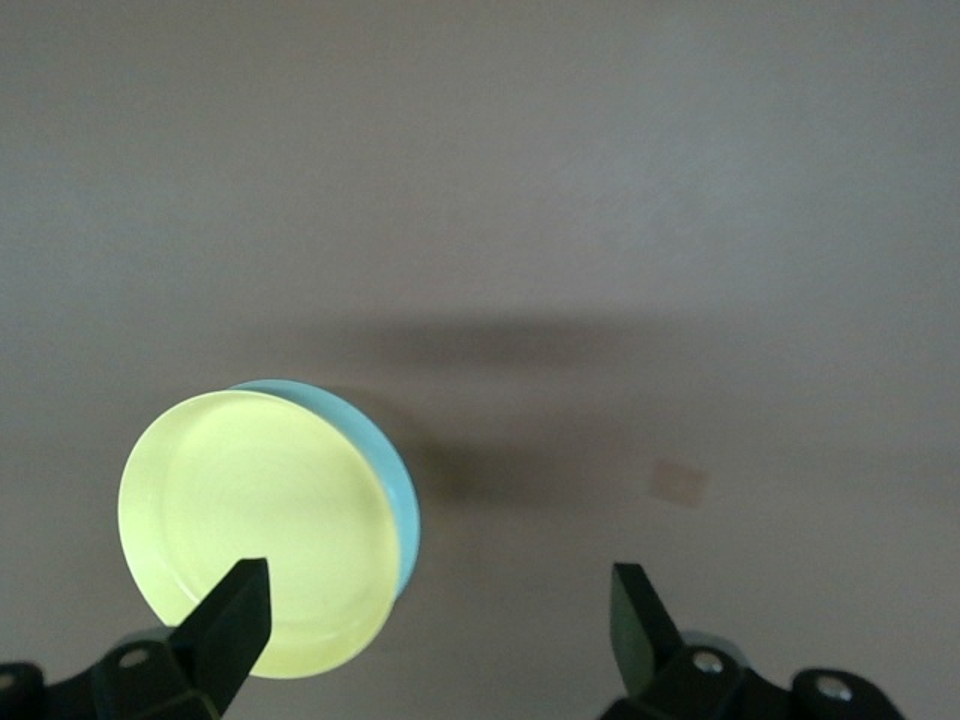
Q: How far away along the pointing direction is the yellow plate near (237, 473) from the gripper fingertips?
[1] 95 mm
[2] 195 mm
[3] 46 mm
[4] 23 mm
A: [2]
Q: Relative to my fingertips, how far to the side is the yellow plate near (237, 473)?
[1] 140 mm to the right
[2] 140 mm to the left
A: [2]
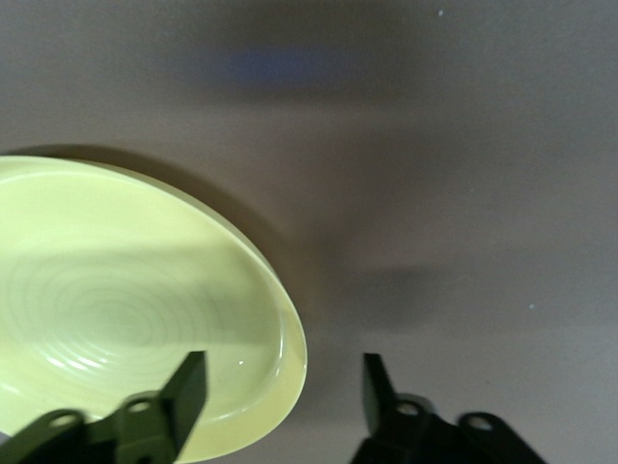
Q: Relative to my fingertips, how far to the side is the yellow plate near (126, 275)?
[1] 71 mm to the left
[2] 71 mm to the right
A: [1]
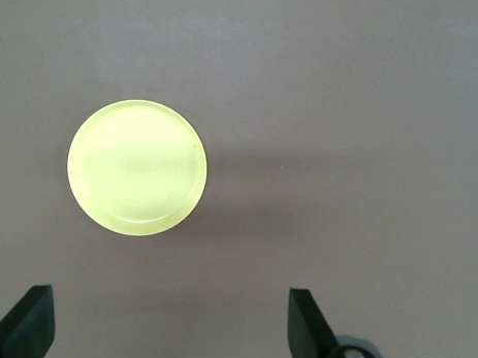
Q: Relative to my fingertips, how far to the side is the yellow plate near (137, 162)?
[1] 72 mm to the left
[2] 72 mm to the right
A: [1]
